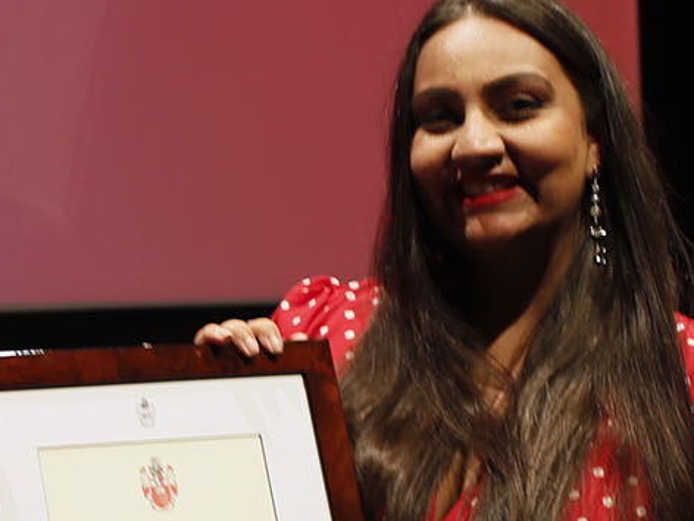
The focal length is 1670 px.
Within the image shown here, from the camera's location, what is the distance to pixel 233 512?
4.72 feet

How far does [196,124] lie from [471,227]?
52.8 inches

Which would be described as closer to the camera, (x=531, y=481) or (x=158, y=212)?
(x=531, y=481)

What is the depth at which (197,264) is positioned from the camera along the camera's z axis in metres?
2.80

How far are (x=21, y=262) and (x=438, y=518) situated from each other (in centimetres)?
131

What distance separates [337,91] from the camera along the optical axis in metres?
2.96

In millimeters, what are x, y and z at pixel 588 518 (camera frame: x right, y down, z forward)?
(197, 214, 1432)

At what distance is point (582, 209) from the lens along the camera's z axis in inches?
62.5

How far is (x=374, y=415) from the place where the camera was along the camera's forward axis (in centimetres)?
154

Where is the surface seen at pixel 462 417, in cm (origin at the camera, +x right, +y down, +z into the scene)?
(10, 14, 149)

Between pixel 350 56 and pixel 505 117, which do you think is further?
pixel 350 56

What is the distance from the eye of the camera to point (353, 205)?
2974 millimetres

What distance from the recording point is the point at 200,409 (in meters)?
1.46

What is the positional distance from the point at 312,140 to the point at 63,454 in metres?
1.60

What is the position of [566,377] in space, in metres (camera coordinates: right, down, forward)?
(0.19, 0.10, 1.50)

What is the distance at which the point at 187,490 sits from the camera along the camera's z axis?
1.43 m

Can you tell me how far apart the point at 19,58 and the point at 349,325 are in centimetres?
112

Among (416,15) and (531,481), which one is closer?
(531,481)

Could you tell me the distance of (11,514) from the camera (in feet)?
4.34

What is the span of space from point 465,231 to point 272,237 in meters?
1.38

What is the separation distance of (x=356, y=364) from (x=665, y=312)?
0.28 meters
